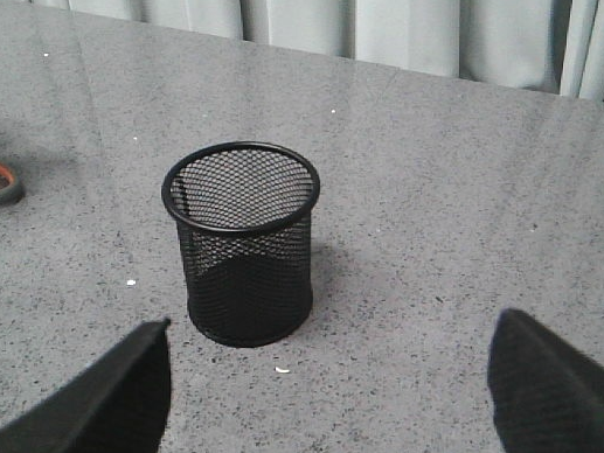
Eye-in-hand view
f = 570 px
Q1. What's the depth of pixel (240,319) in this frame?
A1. 34.6 centimeters.

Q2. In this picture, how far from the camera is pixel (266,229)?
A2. 30.4 centimeters.

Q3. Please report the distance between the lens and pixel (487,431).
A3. 31.0 centimeters.

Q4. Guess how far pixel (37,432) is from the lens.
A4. 7.8 centimeters.

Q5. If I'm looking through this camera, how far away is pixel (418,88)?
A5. 64.1 centimeters.

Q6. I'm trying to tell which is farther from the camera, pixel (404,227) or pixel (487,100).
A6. Pixel (487,100).

